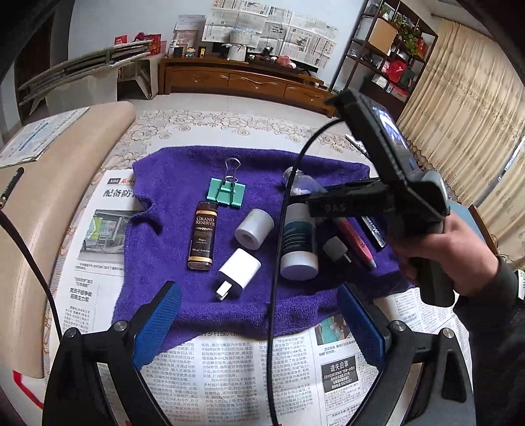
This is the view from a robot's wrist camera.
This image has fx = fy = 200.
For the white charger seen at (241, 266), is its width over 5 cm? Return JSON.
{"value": false}
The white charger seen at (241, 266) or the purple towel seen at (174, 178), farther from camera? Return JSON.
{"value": "purple towel"}
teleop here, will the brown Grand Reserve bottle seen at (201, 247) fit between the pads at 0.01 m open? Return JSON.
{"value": false}
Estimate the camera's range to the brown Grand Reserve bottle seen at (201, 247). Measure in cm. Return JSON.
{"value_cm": 18.5}
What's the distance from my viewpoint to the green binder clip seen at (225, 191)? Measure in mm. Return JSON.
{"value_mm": 231}
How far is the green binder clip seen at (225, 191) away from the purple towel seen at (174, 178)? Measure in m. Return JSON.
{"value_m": 0.068}
